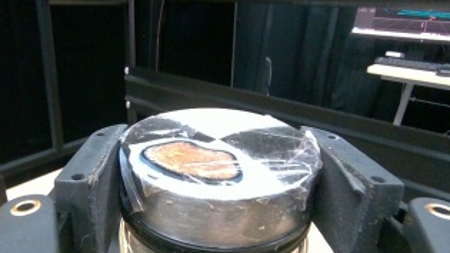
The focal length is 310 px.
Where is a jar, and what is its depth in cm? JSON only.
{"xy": [219, 169], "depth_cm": 8.2}
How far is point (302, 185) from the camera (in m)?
0.076
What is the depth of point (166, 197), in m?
0.073
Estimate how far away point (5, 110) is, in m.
1.082
